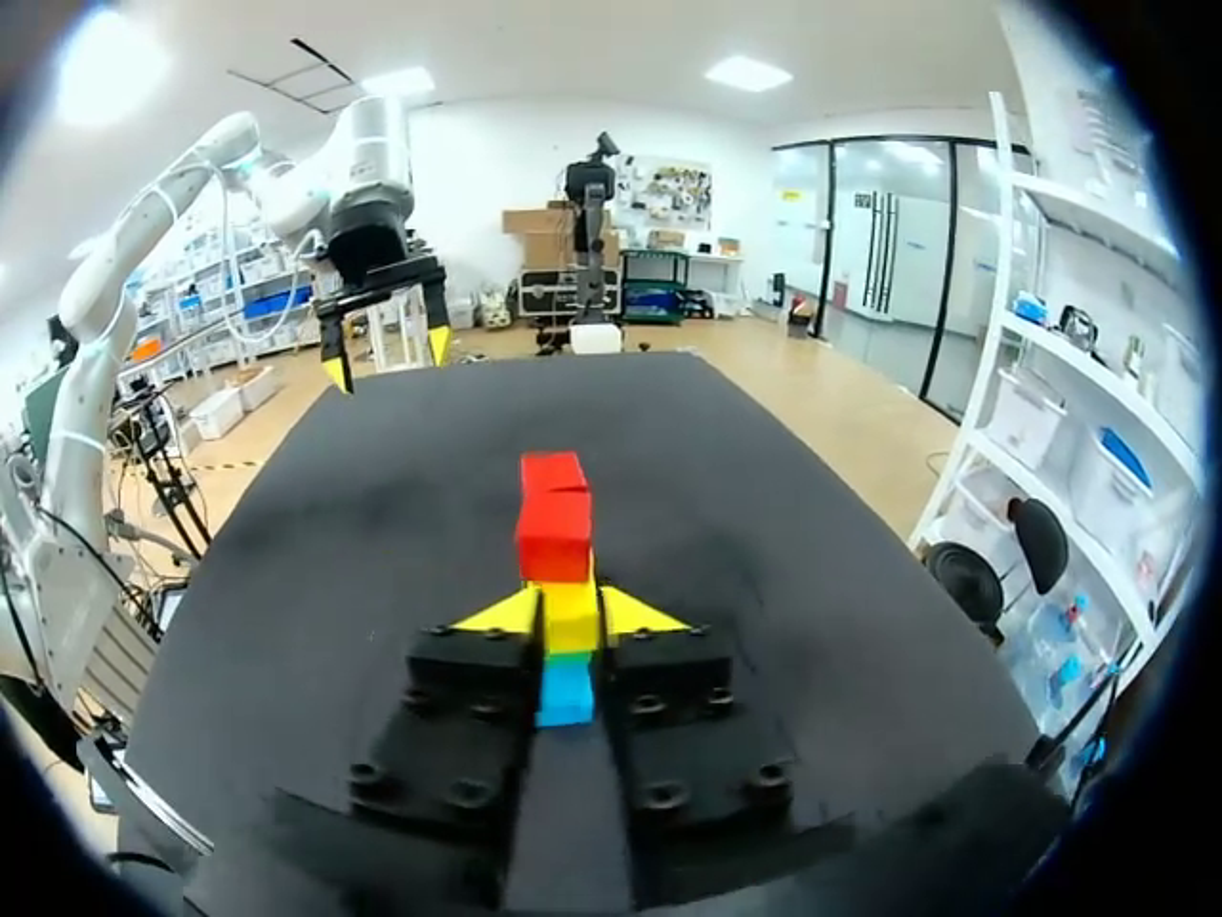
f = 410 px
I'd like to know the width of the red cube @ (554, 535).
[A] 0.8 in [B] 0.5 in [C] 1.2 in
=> C
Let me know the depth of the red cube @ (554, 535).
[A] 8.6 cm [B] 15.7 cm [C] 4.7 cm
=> B
